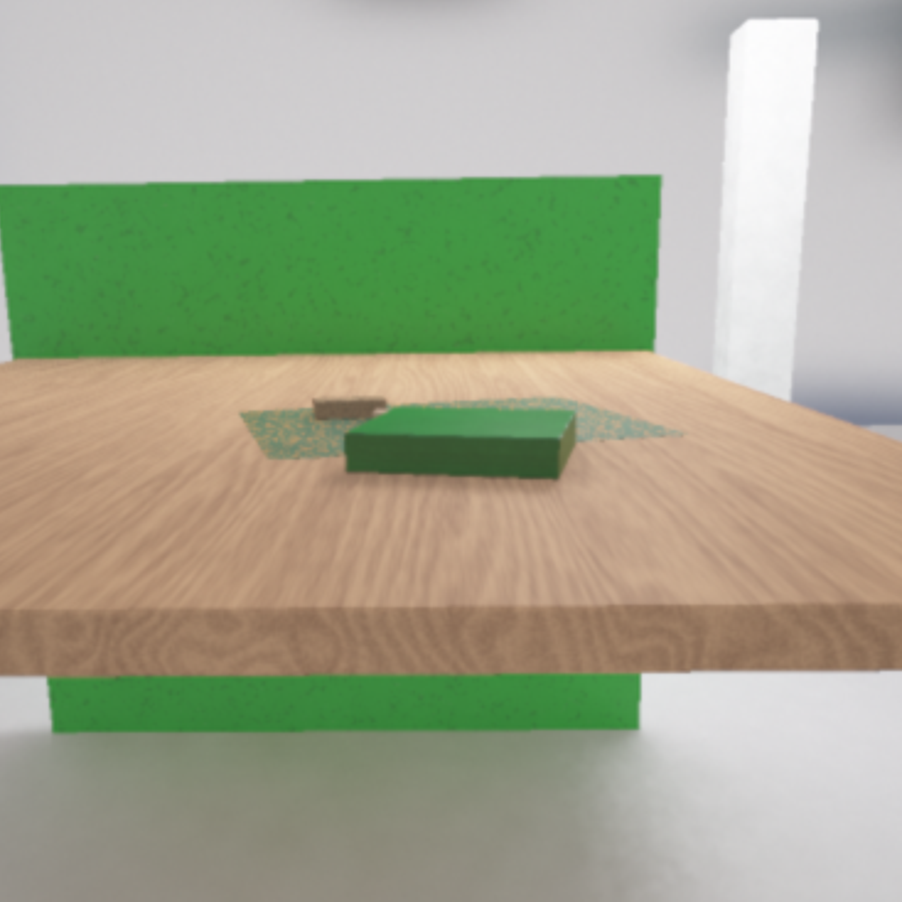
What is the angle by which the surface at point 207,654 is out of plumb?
Roughly 0 deg
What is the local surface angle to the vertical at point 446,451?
Roughly 0 deg
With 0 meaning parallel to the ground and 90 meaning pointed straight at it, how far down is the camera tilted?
Roughly 10 deg
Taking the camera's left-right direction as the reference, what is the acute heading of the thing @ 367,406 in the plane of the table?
Roughly 13 deg
